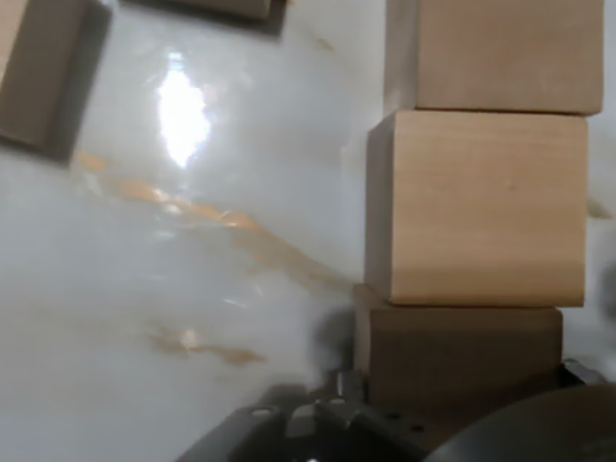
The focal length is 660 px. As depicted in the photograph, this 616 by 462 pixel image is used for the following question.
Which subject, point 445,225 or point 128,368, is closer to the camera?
point 445,225

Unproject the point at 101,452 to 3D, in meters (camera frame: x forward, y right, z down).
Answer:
(0.247, -0.075, 0.080)

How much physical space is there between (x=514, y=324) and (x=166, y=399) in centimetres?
13.3

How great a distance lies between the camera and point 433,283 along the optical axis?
7.65 inches

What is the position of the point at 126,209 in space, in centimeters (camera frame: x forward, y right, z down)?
(24.6, -6.6, -0.8)

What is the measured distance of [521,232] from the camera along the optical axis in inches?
7.78

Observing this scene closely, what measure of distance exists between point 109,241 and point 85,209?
1.4cm

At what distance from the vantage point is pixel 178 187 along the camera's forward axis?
0.811 feet

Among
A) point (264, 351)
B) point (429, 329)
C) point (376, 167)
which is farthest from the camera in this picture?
point (264, 351)

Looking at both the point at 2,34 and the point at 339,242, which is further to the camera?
the point at 339,242

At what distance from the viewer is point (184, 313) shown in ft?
0.815

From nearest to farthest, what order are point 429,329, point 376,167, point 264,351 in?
point 429,329, point 376,167, point 264,351

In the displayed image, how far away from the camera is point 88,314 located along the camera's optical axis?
245 mm

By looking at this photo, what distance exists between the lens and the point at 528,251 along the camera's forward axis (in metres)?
0.198

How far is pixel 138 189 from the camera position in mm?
246

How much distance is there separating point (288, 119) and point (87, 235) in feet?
0.277

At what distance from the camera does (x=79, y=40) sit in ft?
0.798

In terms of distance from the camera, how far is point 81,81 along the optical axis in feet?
0.799

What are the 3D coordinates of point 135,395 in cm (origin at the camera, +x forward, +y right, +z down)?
(24.7, -6.3, 6.0)

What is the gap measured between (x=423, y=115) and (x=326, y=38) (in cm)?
7.4

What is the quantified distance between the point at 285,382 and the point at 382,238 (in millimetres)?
75
